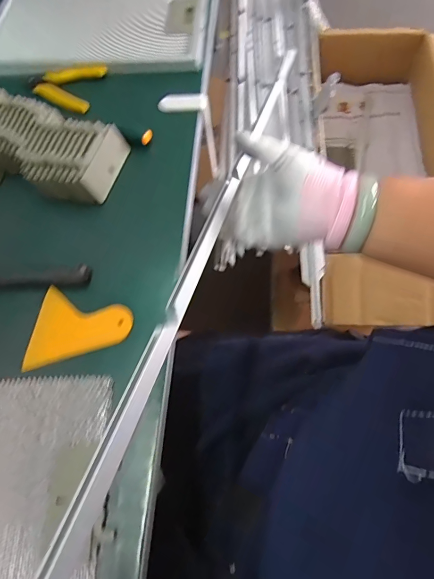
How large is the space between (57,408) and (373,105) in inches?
37.19

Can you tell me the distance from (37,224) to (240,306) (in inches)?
33.15

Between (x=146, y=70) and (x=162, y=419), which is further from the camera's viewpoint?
(x=146, y=70)

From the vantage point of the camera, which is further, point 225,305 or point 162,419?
point 225,305

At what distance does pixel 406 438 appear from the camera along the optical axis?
170mm

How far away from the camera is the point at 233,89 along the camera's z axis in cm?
68.9

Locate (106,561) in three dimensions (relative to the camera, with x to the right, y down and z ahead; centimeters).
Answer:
(-8.9, 21.9, 30.1)

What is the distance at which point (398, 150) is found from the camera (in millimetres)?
862

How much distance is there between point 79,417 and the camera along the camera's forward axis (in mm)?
345

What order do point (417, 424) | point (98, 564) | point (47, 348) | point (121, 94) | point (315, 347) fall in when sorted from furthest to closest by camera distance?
1. point (121, 94)
2. point (315, 347)
3. point (47, 348)
4. point (98, 564)
5. point (417, 424)

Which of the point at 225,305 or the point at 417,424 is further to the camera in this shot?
the point at 225,305

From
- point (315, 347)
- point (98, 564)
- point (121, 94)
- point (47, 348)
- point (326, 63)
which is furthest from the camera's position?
point (326, 63)

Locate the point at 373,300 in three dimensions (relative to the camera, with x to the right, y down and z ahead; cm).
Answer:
(24.5, 1.7, 58.5)

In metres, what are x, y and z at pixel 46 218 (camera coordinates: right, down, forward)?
(-0.210, -0.087, 0.460)

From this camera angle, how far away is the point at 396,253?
1.120 feet

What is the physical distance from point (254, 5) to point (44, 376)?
0.832 metres

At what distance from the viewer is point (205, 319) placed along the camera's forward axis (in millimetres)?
1185

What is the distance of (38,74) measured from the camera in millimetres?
535

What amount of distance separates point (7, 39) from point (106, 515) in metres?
0.841

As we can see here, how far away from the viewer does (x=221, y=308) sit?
1226 mm

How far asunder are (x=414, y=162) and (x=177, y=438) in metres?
0.794

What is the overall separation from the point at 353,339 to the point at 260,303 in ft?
2.703

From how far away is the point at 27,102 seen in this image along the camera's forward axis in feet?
1.519
